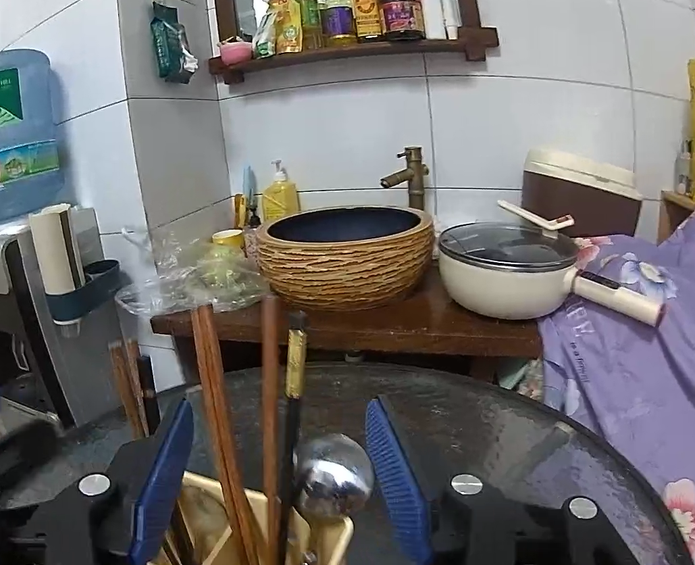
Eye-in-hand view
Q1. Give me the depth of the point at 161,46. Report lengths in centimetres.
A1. Around 78 cm.

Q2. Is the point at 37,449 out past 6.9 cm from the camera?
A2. Yes.

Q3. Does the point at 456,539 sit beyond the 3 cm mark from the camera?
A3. Yes.

